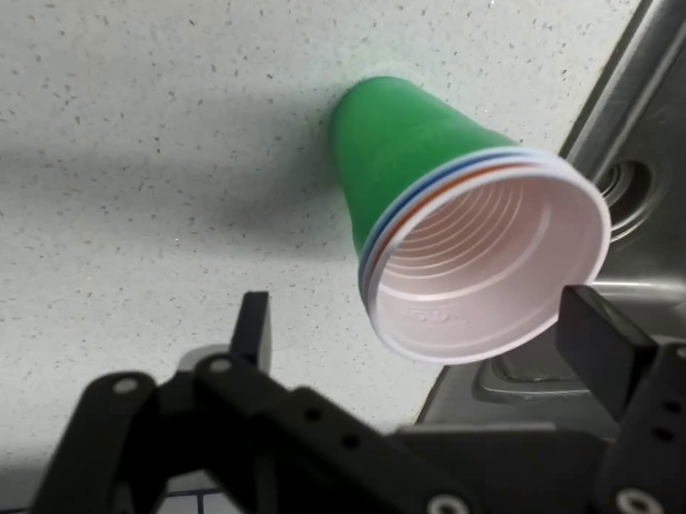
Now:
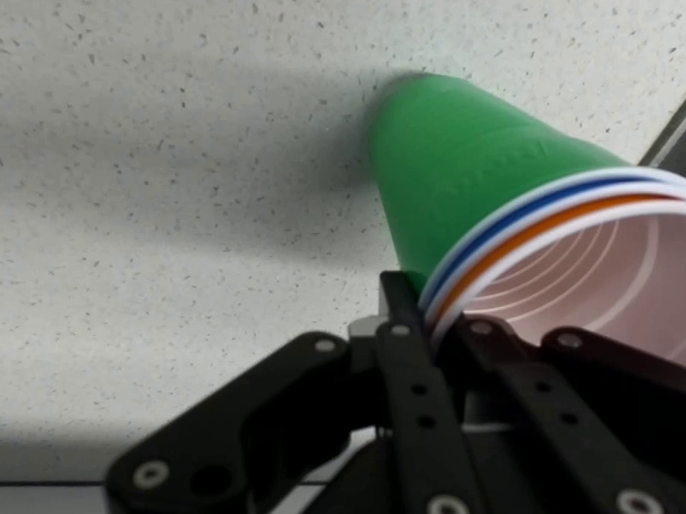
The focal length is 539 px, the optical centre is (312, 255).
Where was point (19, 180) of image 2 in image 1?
[18, 227]
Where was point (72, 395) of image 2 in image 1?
hidden
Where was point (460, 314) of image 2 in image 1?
moved
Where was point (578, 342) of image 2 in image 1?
on the gripper
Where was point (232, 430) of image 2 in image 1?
on the gripper
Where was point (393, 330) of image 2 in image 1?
on the gripper
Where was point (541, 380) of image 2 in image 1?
on the gripper
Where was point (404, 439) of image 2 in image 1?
on the gripper
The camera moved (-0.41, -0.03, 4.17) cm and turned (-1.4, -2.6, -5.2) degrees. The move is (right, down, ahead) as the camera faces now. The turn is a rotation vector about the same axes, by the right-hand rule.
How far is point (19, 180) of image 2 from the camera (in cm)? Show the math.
In image 1: (18, 227)
Lens distortion: small
Corrected for the turn = (18, 227) rotated by (1.4, 2.6, 5.2) degrees = (53, 190)
Shift in x = 53 - 19 = 34 px
Pixels from centre = 53 - 312 = -259 px
Depth = (focal length * move right - pixels from centre * move ahead) / shift = (539 * (-0.41) - (-259) * 4.17) / 34 = (-220.99 - (-1080.03)) / 34 = 859.04 / 34 = 25.3 cm
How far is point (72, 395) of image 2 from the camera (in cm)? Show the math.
In image 1: hidden, so can't triangulate
Depth ≈ 37.7 cm
